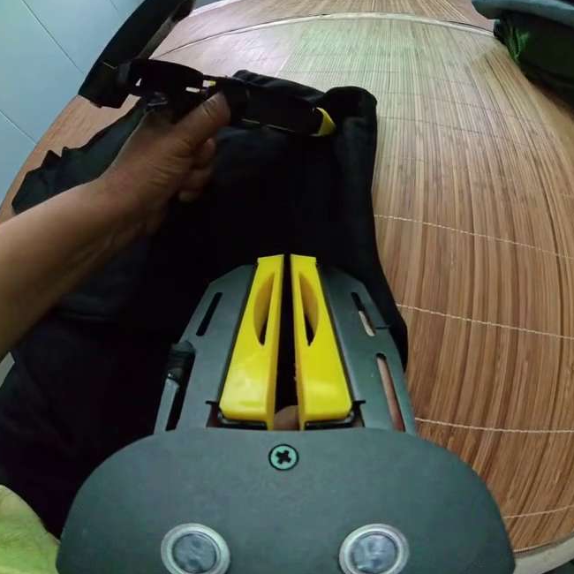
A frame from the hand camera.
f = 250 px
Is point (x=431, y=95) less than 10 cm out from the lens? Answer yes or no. No.
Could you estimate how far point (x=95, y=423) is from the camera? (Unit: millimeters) 271
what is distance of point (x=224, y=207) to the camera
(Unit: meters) 0.331
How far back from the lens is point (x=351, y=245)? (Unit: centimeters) 25.5
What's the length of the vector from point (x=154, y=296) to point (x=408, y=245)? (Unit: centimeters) 33.5
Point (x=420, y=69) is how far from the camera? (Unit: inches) 14.4
